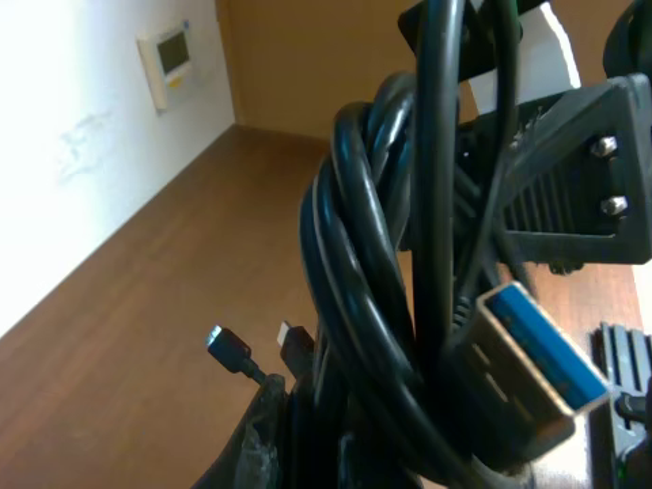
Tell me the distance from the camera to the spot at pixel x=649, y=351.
54.5 cm
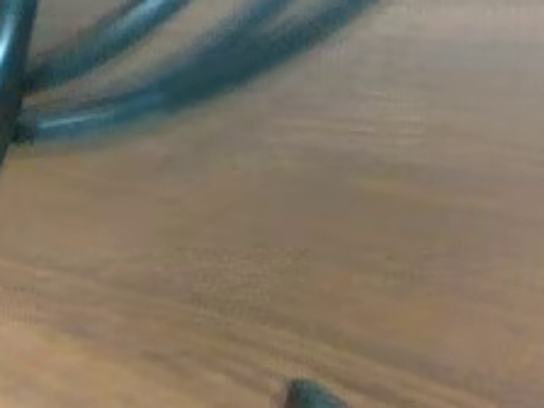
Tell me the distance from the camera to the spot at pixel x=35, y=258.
53.1 cm
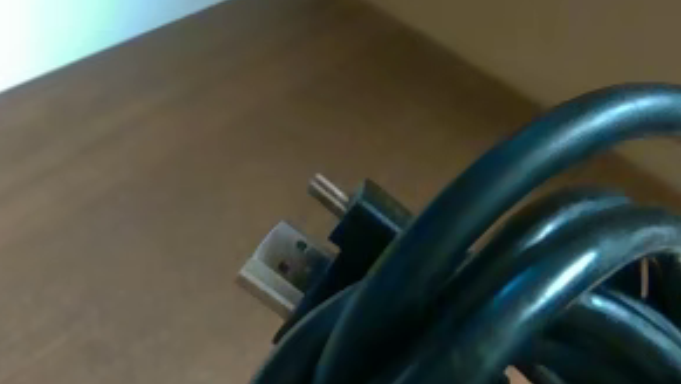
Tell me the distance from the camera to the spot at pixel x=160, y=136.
67.1 cm
